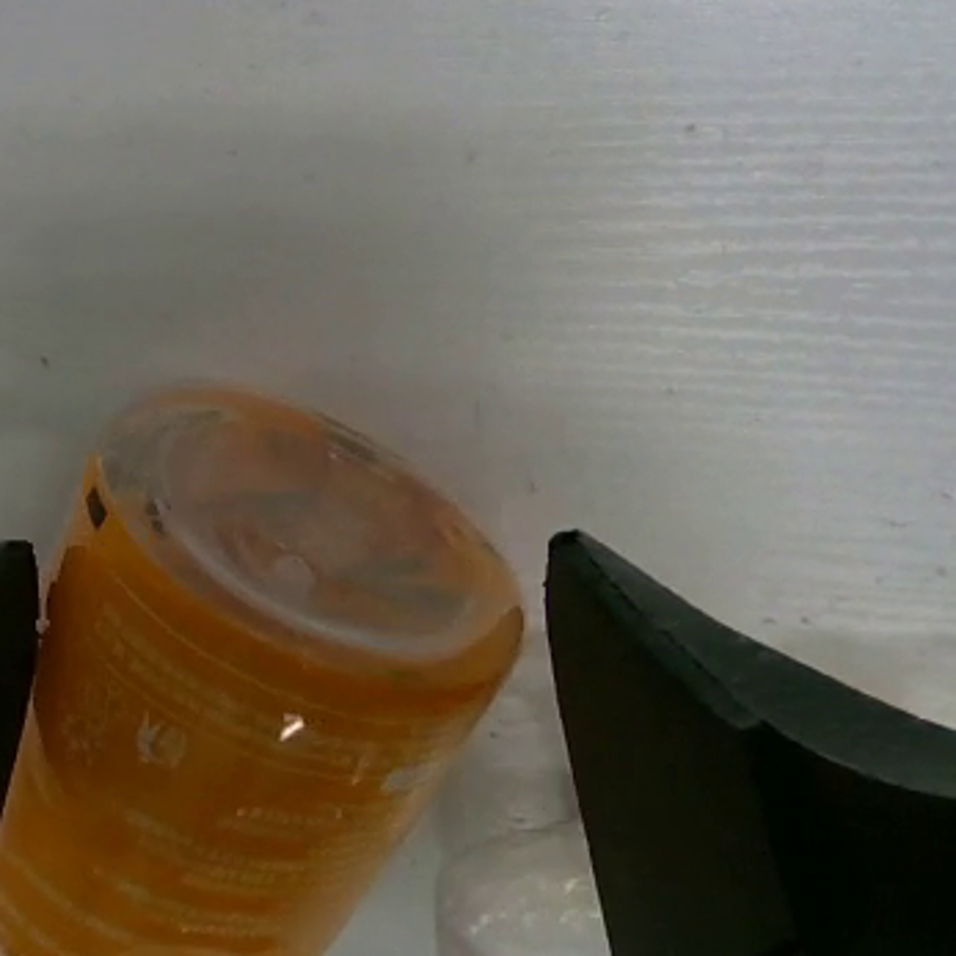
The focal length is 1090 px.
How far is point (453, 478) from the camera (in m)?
0.174
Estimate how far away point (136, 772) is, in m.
0.127
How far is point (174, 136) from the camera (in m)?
0.162
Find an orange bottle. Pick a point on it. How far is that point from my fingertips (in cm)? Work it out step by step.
Where the fingertips would meet: at (292, 559), depth ≈ 14.9 cm
Orange bottle: at (243, 714), depth ≈ 12.2 cm
Ahead = object depth - fingertip depth = 12.2 - 14.9 = -2.7 cm
Right of the fingertips ≈ -0.5 cm
Down from the fingertips ≈ 1.4 cm
Distance = √(ahead² + right² + down²) = √((-2.7)² + (-0.5)² + 1.4²) = 3.1 cm
